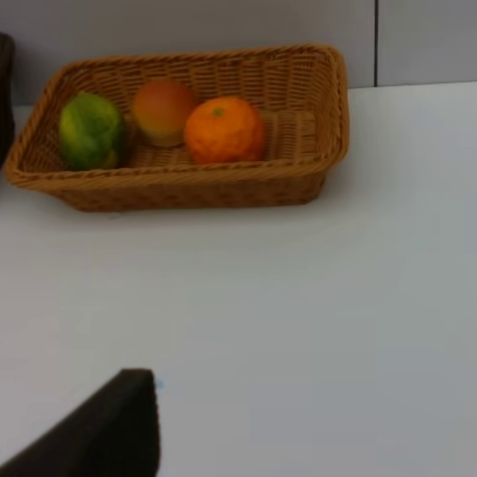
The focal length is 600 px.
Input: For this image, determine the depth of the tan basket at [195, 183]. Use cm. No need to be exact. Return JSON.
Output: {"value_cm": 50}
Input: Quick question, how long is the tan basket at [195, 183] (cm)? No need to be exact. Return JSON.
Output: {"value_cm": 30}
